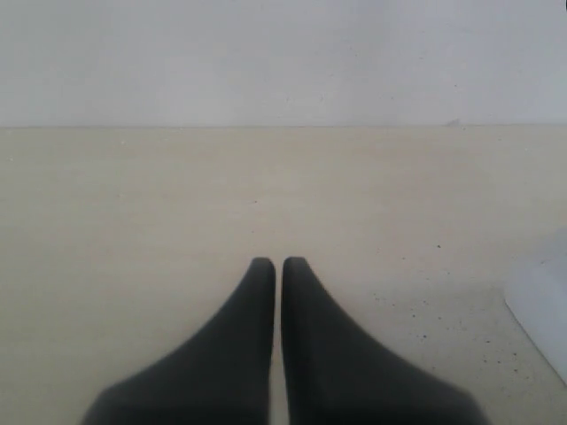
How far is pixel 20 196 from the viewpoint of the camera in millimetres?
509

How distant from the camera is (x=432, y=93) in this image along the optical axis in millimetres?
685

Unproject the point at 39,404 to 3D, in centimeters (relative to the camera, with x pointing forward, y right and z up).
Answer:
(29.4, -16.2, -14.1)

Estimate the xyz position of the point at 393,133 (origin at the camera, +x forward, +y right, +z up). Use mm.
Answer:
(690, 177, 94)

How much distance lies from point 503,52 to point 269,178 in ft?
1.338

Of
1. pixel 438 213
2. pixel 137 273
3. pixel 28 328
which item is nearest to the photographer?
pixel 28 328

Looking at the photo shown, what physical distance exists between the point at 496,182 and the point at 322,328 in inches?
21.83

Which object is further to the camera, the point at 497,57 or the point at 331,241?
the point at 497,57

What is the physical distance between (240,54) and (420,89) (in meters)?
0.282

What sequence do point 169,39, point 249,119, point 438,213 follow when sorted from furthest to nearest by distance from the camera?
point 249,119 → point 169,39 → point 438,213

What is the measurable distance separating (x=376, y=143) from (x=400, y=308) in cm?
33.1

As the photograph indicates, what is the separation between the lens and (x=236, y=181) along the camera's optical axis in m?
0.549

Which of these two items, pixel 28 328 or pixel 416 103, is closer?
pixel 28 328

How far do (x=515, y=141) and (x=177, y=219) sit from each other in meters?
0.520

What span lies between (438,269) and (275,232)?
164mm

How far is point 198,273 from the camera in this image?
1.327ft

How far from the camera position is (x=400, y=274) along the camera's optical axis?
0.408 m

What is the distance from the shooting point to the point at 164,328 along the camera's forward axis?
1.145ft

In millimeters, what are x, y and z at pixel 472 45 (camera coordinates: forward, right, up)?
(647, 280, 216)

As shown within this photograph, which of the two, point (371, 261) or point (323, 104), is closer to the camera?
point (371, 261)

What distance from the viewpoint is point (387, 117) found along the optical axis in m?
0.703

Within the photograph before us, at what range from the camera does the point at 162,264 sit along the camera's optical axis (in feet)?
1.359

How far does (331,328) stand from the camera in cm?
7.6
